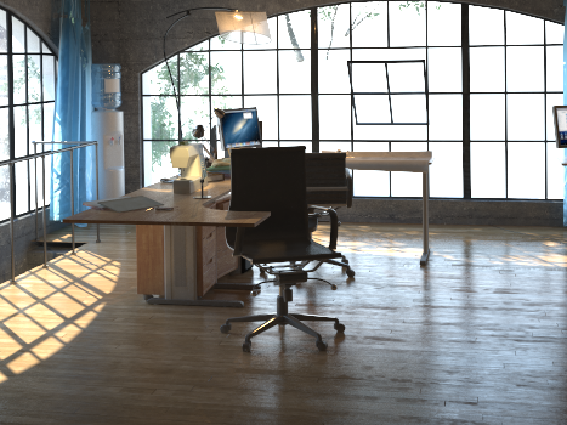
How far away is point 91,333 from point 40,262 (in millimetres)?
3103

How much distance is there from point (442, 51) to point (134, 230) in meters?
13.7

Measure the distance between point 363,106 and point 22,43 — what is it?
11670mm

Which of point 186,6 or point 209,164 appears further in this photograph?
point 186,6

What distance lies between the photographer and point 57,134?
365 inches

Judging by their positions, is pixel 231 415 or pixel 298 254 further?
pixel 298 254

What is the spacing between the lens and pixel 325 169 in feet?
24.1

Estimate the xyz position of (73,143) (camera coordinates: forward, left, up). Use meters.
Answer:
(8.81, 1.74, 0.57)

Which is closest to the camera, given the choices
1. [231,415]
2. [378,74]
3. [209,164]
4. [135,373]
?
[231,415]

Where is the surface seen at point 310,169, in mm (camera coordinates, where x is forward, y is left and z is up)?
(7344, -181, 298)

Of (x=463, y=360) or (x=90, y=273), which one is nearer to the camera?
(x=463, y=360)

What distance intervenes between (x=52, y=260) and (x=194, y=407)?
3.66m

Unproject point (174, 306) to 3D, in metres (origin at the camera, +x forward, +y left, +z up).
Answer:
(6.62, 0.67, -0.57)

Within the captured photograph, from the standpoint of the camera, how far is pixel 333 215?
227 inches

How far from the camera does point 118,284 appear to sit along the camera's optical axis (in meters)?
7.25

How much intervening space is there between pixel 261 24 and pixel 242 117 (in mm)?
748

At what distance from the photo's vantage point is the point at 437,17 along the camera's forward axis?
22.4 meters

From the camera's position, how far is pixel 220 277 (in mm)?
7466

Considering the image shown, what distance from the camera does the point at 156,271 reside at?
22.0 feet

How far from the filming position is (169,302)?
21.9 feet

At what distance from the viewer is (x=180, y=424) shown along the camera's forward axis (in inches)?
179

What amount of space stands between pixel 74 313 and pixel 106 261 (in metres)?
1.63

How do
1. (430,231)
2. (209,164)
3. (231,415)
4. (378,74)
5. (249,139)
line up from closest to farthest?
(231,415) < (209,164) < (249,139) < (430,231) < (378,74)
